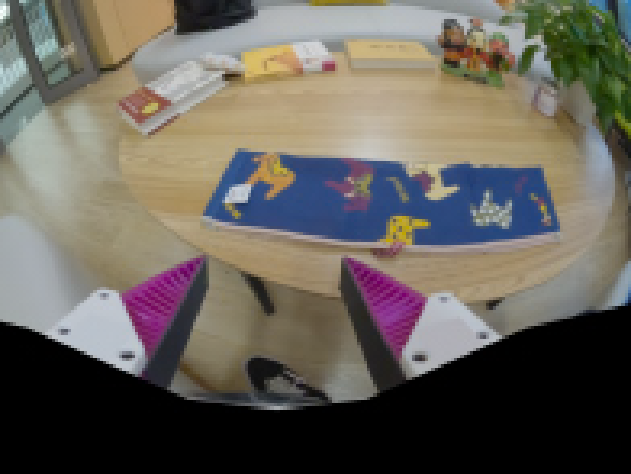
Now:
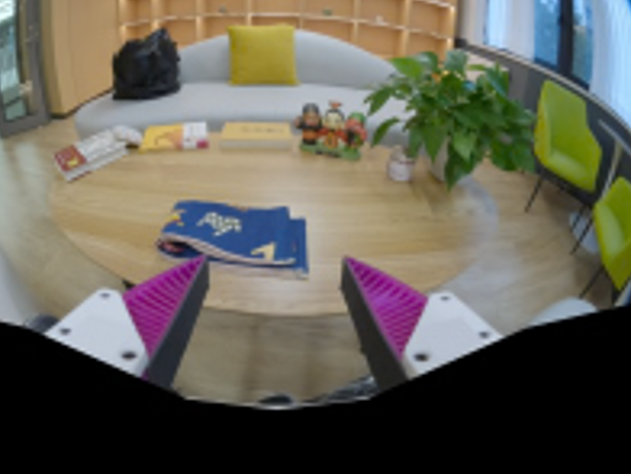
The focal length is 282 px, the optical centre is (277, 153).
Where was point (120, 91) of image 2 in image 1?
[185, 24]
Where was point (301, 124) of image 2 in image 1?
[445, 42]
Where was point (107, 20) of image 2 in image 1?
out of view
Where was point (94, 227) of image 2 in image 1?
[210, 200]
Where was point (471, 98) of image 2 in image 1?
[603, 40]
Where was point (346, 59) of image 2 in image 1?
out of view
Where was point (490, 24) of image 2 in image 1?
out of view
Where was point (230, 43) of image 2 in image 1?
out of view
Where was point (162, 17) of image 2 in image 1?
out of view
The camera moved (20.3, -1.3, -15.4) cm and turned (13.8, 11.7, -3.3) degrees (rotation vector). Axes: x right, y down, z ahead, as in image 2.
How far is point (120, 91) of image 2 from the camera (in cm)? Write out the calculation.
In image 1: (185, 24)
Lens distortion: too large to triangulate
Estimated depth ≈ 128.8 cm
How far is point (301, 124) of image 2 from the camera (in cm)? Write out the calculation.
In image 1: (445, 42)
Lens distortion: too large to triangulate
Estimated depth ≈ 77.1 cm
